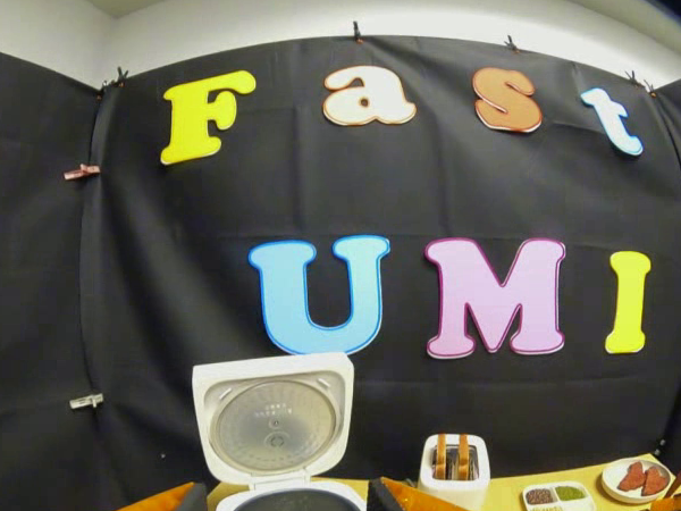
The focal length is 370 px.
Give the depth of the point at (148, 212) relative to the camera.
Roughly 0.881 metres.
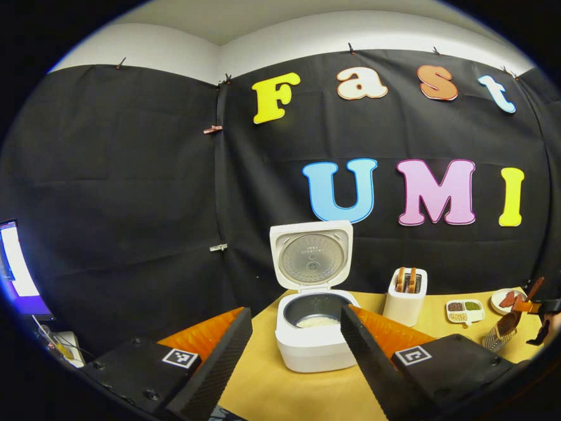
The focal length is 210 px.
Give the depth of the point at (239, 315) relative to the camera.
Roughly 0.128 metres.
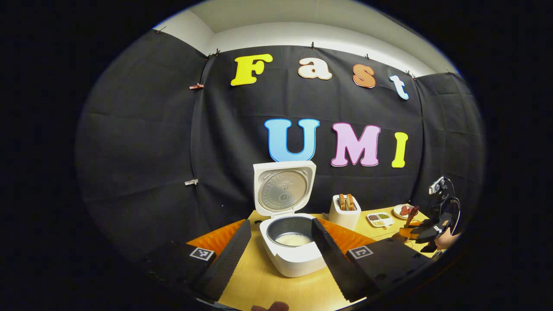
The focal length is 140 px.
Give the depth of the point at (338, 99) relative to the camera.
Roughly 0.746 metres.
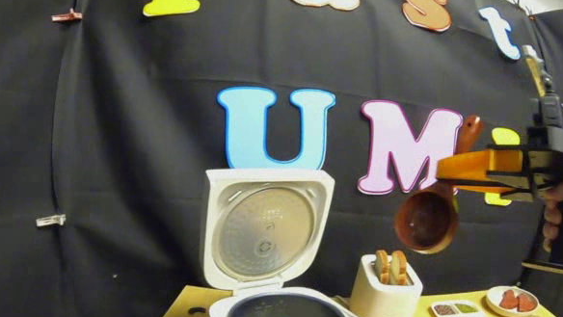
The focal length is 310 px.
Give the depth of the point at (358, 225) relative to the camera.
Roughly 0.874 metres.
